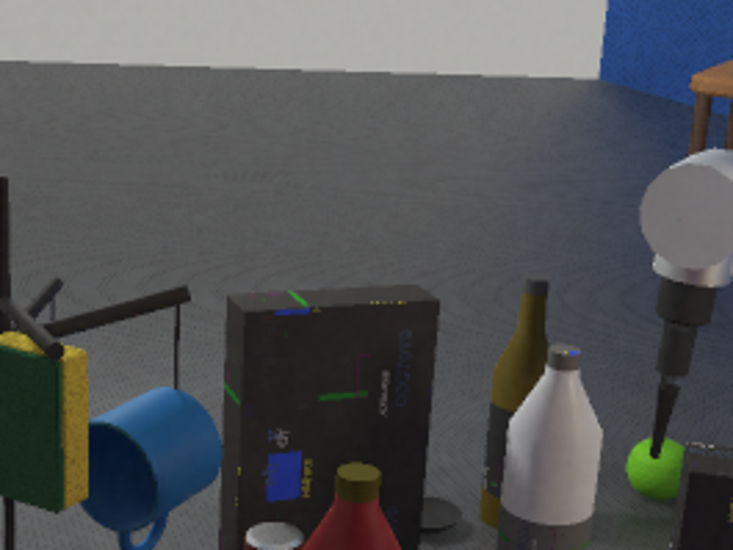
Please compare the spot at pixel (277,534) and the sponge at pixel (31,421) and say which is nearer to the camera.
sponge at pixel (31,421)
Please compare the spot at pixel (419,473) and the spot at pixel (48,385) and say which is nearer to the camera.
spot at pixel (48,385)
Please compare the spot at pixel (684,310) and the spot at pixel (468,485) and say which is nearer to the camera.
spot at pixel (684,310)
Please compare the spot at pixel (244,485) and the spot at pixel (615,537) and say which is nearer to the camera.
spot at pixel (244,485)
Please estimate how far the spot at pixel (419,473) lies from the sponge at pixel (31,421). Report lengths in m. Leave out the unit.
0.56
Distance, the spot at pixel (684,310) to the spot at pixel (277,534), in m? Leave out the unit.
0.46
